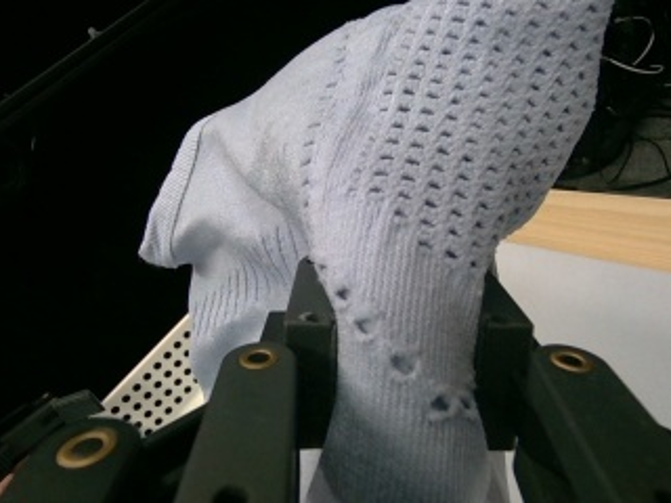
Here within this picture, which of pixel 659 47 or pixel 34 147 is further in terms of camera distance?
pixel 659 47

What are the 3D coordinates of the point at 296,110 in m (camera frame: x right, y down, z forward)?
(-0.008, -0.031, 0.099)

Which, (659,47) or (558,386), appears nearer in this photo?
(558,386)

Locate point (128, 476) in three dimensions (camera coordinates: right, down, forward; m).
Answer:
(-0.024, 0.026, 0.052)

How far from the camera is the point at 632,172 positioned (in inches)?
52.04

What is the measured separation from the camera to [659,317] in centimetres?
30.8

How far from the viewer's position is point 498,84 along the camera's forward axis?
0.077 m

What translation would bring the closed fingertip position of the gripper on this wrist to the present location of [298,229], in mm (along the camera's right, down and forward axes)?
(-19, -12, -4)

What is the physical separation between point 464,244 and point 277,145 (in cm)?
5.1

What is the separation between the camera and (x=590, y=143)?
1373 millimetres

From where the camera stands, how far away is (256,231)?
0.129 m

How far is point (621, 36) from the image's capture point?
1355mm

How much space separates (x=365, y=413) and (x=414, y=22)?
69 mm

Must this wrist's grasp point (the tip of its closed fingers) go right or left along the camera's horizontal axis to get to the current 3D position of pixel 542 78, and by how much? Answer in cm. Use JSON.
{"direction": "right", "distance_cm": 2.5}

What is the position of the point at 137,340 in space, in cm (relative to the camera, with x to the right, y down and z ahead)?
(-48.6, 21.9, 112.3)

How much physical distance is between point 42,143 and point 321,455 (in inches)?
41.59

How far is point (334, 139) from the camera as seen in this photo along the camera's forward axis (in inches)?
3.43

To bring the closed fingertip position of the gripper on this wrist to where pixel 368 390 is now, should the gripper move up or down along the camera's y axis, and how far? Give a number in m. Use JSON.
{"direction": "down", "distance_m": 0.017}

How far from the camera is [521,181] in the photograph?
0.080 meters

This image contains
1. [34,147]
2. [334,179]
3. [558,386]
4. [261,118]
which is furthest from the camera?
[34,147]

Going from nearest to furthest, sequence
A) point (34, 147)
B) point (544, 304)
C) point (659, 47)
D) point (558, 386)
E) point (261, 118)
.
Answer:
point (558, 386)
point (261, 118)
point (544, 304)
point (34, 147)
point (659, 47)

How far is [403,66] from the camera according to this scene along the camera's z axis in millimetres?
81

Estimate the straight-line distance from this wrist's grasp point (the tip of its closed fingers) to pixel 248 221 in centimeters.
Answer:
4.3

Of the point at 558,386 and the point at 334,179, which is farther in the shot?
the point at 334,179

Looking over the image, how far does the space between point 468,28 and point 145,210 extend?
43.52 inches

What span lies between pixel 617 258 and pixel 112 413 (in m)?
0.489
